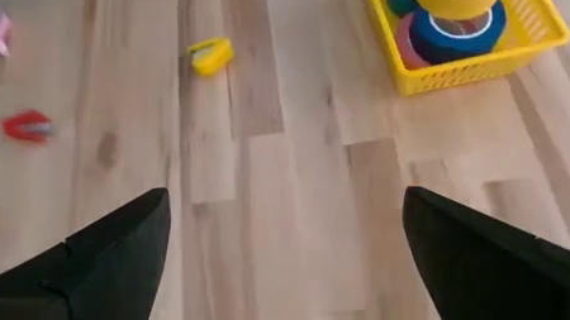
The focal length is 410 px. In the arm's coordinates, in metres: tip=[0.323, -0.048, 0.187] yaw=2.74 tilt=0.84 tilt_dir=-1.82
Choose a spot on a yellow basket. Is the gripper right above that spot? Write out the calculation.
Yellow basket: pixel (538, 32)
Where the gripper would land: (318, 286)
Gap right in the image ≈ 0.166 m
Gap up in the image ≈ 0.159 m
Image right, in the arm's axes = (cos(yaw), sin(yaw)) = (cos(2.74), sin(2.74)) = (-0.920, 0.391)
Image up, in the arm's axes = (-sin(yaw), cos(yaw)) = (-0.391, -0.920)
Move = gap right × image right + gap up × image up = 0.166 × (-0.920, 0.391) + 0.159 × (-0.391, -0.920) = (-0.215, -0.081) m
Target = tip + move = (0.323, -0.048) + (-0.215, -0.081) = (0.108, -0.129) m
Length of the move = √((-0.215)² + (-0.081)²) = 0.230 m
Lined up (within 0.02 m)? 0.230 ≥ 0.02, so no
